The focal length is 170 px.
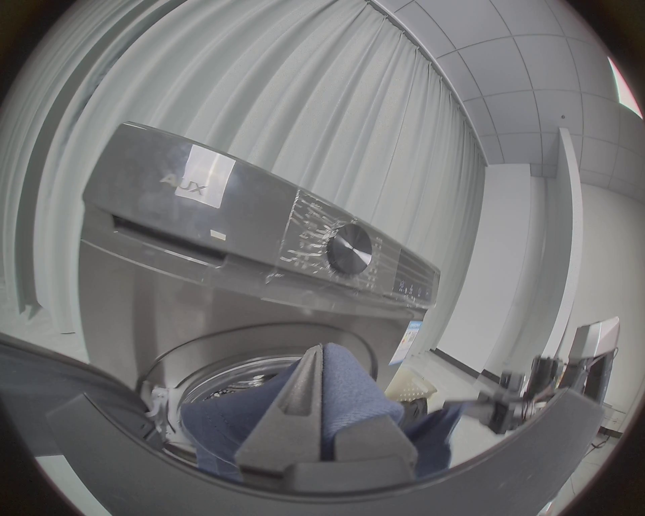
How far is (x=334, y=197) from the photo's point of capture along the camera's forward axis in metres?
0.823

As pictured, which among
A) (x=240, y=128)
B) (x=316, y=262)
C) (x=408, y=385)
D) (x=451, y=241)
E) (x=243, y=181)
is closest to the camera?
(x=243, y=181)

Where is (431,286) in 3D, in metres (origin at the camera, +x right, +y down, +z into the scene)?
(0.240, 0.064, 0.339)

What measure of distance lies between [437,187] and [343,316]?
153.3 centimetres

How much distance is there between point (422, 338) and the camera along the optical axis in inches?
66.75

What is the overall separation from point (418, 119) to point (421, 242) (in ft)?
3.181

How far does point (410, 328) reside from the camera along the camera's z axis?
13.33 inches

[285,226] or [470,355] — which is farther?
[470,355]

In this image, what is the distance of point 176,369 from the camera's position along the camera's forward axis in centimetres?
15.2

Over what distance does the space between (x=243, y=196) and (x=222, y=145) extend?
62.0cm

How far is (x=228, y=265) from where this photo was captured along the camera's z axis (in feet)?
0.506

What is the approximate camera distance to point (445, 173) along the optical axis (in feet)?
4.209

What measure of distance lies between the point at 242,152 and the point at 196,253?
633 millimetres

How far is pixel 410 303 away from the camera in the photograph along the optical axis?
0.971 feet

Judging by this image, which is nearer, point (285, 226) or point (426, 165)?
point (285, 226)

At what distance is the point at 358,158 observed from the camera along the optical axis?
2.767 feet

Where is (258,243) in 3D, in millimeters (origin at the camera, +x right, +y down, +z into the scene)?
(-59, -13, 158)

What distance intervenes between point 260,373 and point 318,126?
3.040ft

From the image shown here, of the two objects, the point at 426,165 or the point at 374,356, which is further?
the point at 426,165

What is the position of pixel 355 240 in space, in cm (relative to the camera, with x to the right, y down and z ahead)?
(4.1, -1.9, 20.5)

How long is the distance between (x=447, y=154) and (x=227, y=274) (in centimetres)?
195.8

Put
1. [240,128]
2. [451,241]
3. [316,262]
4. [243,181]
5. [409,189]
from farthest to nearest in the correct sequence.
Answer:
[451,241] > [409,189] > [240,128] > [316,262] > [243,181]

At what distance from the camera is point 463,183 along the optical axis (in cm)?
151.2
